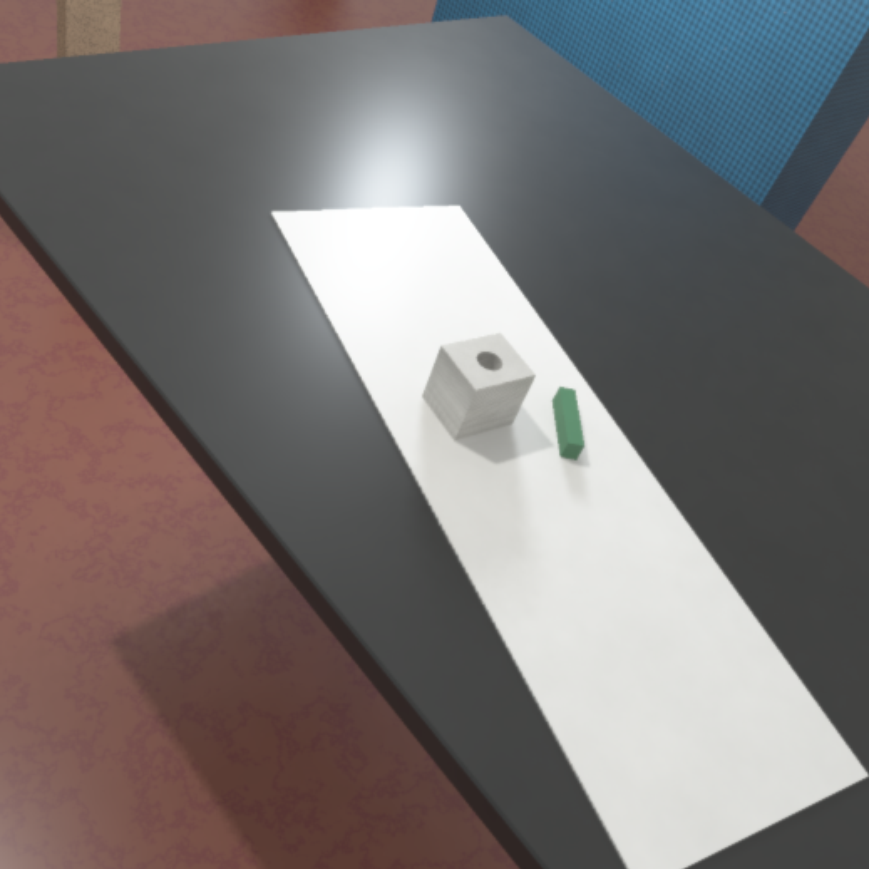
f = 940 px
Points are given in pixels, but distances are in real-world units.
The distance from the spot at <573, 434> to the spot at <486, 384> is 10.1 cm.
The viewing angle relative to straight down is 46 degrees.
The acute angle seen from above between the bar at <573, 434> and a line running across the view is 89 degrees.
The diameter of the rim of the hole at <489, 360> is 2.3 cm.
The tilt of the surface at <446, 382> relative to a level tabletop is 90 degrees.
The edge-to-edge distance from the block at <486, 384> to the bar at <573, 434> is 4.1 cm.
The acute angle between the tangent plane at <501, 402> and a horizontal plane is 90 degrees.
